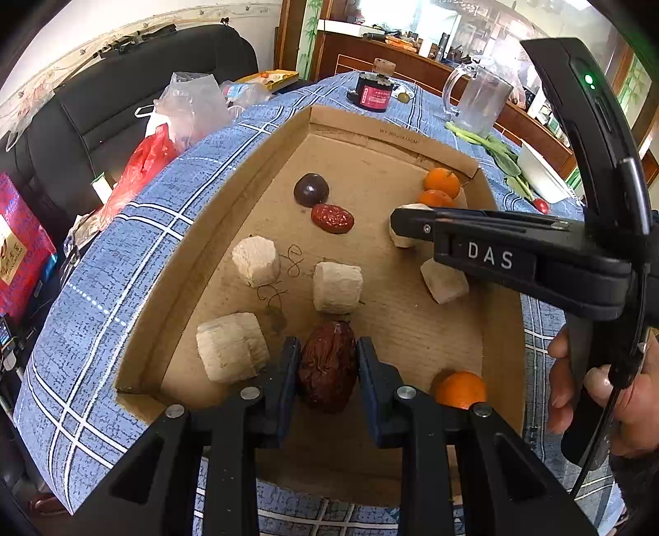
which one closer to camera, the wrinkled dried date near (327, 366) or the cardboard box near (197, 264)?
The wrinkled dried date

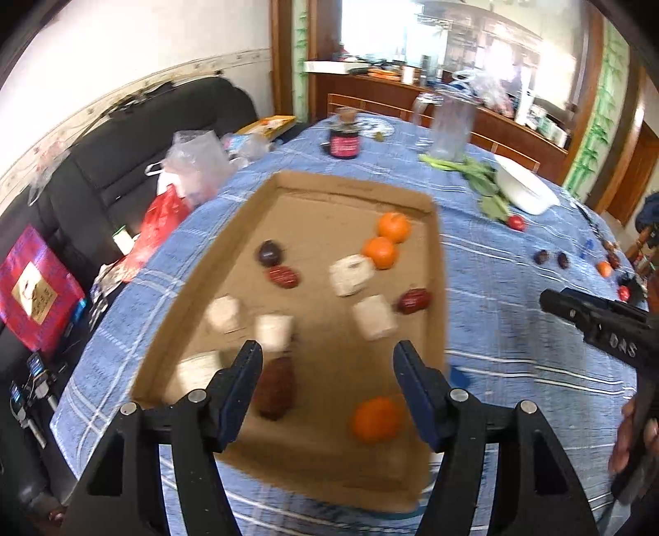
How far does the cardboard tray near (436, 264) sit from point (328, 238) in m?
0.116 meters

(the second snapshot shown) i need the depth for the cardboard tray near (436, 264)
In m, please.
0.228 meters

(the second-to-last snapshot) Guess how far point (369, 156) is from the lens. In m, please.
0.247 meters

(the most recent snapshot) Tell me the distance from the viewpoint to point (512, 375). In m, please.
0.176 meters

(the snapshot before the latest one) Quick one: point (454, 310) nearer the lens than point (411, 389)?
No

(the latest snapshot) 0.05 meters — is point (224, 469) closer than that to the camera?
No

